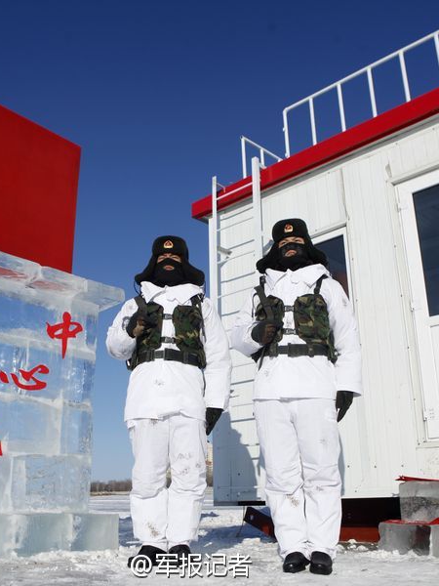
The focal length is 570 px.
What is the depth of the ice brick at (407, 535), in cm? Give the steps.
Edges: (379, 535), (430, 539)
Physical span ≈ 33.2 cm
Span in the image = sqrt((430 - 379)^2 + (539 - 535)^2) = 51 px
Distance from the camera = focal length * physical span / span in the image = 570 * 33.2 / 51 = 371.1 cm
